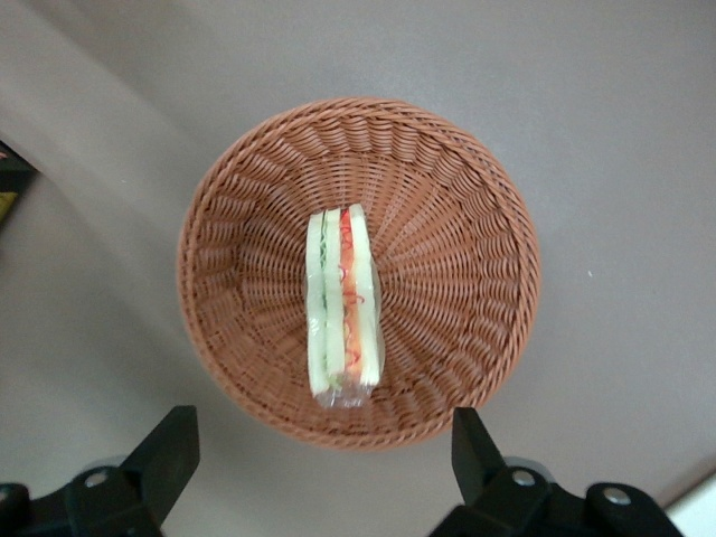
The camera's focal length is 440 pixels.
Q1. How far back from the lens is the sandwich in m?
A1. In this image, the depth of the sandwich is roughly 0.307 m.

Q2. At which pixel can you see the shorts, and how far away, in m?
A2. I'd need a view that shows the shorts, and this one doesn't.

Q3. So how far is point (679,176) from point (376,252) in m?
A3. The vector from point (679,176) to point (376,252) has a length of 0.265 m.

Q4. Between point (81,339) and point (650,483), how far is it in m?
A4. The distance from point (650,483) to point (81,339) is 0.586 m.

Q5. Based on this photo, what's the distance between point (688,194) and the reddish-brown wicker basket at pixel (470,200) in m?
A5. Point (688,194) and the reddish-brown wicker basket at pixel (470,200) are 0.191 m apart.

